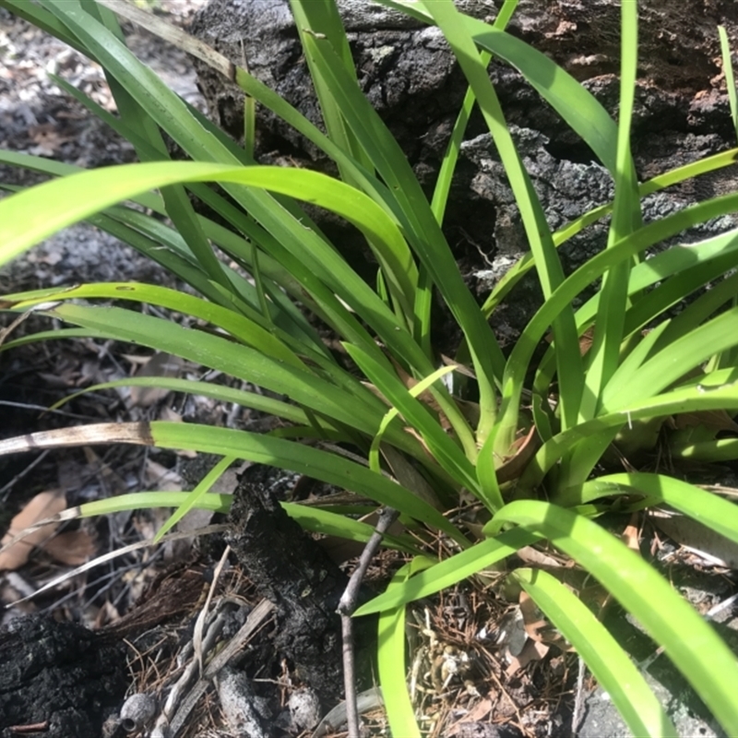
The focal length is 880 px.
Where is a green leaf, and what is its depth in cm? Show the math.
Location: (450, 570)
Opposite edges: (356, 616), (535, 533)
Size in the image = sqrt((535 - 356)**2 + (616 - 533)**2) = 197 px
True size ~ 8.8 cm
Depth = focal length * true size / size in the image = 880 * 8.8 / 197 = 39.3 cm
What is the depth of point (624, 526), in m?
0.437
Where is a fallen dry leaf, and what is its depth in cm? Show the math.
Location: (71, 548)
Opposite edges: (43, 547), (94, 548)
Size in the image = sqrt((94 - 43)**2 + (548 - 547)**2) = 51 px
True size ~ 3.9 cm
Depth = focal length * true size / size in the image = 880 * 3.9 / 51 = 67.3 cm
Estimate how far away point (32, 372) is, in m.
0.758
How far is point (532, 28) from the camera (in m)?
0.504
